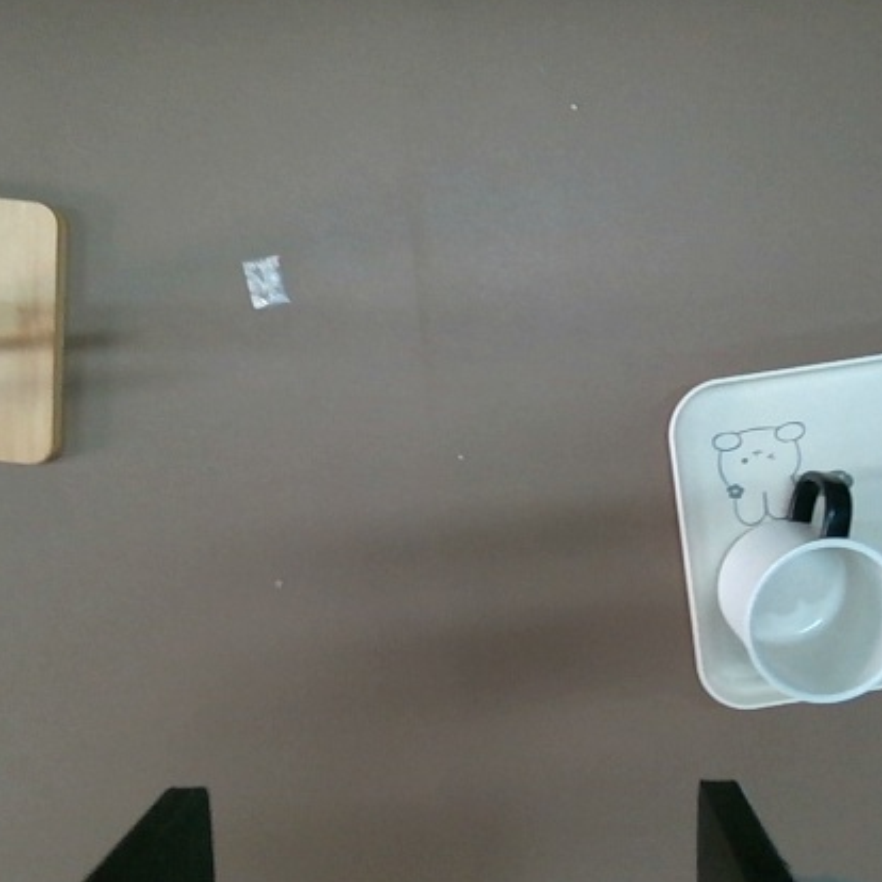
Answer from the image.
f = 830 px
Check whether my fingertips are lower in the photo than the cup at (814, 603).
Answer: yes
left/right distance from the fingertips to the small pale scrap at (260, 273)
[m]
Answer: 0.15 m left
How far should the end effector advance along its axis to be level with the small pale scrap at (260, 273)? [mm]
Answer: ~360 mm
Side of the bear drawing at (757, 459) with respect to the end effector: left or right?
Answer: right
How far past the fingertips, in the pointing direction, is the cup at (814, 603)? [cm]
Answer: ~38 cm
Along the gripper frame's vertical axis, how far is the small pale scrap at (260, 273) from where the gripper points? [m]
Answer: 0.17 m up
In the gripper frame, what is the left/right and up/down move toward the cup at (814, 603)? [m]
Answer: 0.21 m right / 0.05 m down
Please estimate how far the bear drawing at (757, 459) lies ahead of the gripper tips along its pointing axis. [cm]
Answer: ~37 cm
